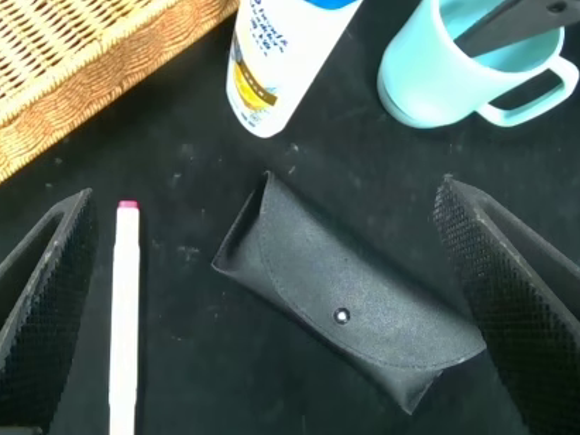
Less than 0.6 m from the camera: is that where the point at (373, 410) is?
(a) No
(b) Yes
b
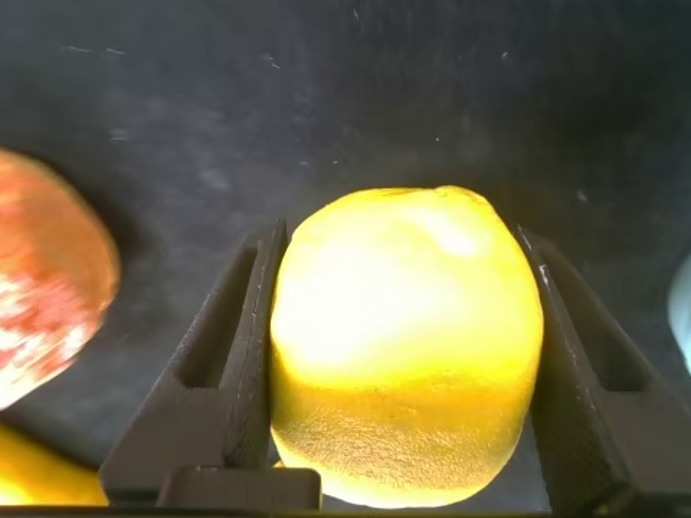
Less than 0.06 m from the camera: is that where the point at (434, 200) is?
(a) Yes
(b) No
b
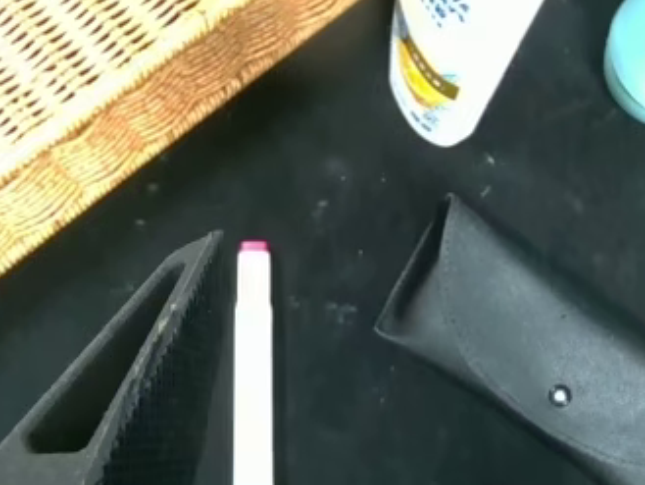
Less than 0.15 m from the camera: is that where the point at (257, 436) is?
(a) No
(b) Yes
a
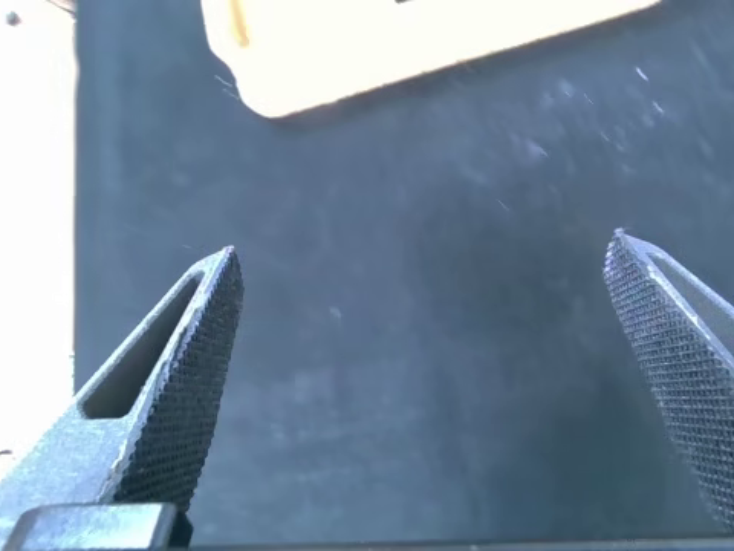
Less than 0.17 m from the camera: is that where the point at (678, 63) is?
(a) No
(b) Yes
a
